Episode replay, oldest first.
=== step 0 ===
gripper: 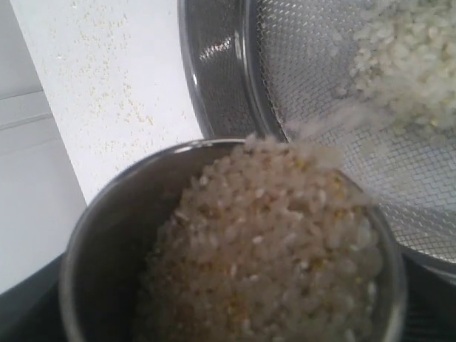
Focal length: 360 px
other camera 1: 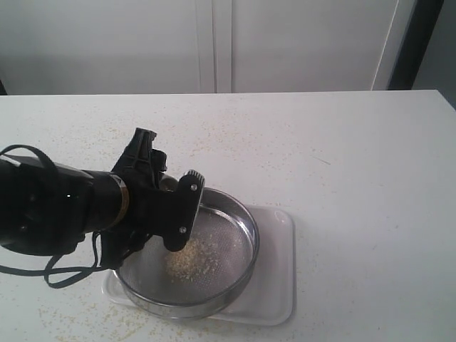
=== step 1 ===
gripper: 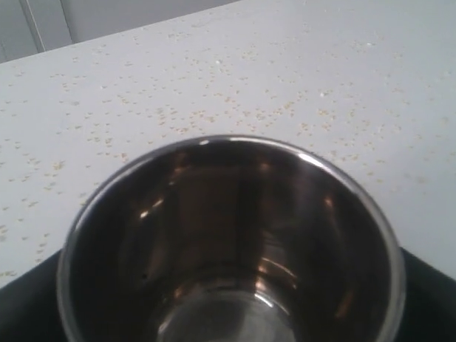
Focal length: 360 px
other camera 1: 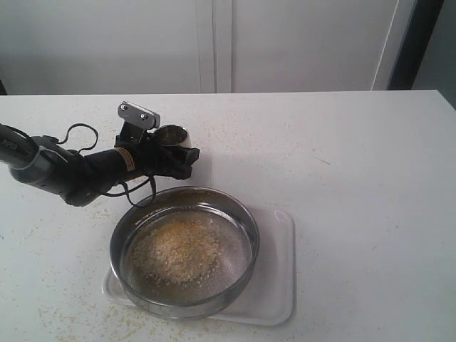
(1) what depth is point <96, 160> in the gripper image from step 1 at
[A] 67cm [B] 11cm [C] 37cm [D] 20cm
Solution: D
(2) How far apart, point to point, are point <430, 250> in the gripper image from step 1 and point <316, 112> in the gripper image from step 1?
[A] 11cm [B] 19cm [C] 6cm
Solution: A
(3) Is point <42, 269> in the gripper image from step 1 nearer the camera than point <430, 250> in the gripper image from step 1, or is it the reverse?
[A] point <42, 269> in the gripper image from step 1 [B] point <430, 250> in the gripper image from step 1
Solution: A
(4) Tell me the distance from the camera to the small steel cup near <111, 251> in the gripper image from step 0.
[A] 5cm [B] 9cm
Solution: B
